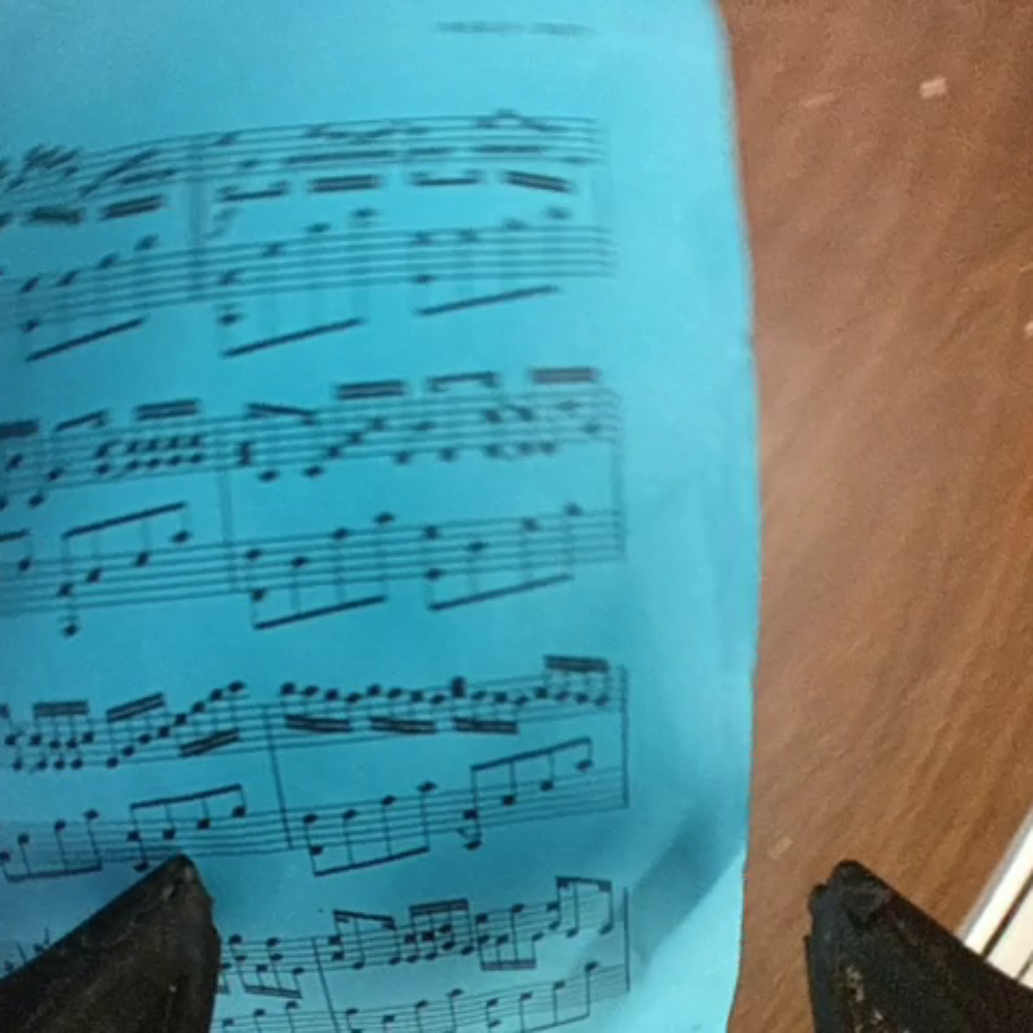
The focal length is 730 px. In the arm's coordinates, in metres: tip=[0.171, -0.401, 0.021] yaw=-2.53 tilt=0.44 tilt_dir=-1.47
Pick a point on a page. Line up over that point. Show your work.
Page: at (272, 496)
Going straight down, the gripper lands at: (496, 877)
Gap right in the picture ~ -0.030 m
Gap up in the picture ~ 0.059 m
Picture right, in the arm's axes = (cos(yaw), sin(yaw)) = (cos(-2.53), sin(-2.53)) = (-0.819, -0.574)
Picture up, in the arm's axes = (-sin(yaw), cos(yaw)) = (0.574, -0.819)
Move = gap right * picture right + gap up * picture up = -0.030 * (-0.819, -0.574) + 0.059 * (0.574, -0.819) = (0.058, -0.031) m
Target = tip + move = (0.171, -0.401) + (0.058, -0.031) = (0.229, -0.432) m
Length of the move = sqrt(0.058**2 + (-0.031)**2) = 0.066 m
Lined up before the move (within 0.02 m)? 0.066 >= 0.02, so no
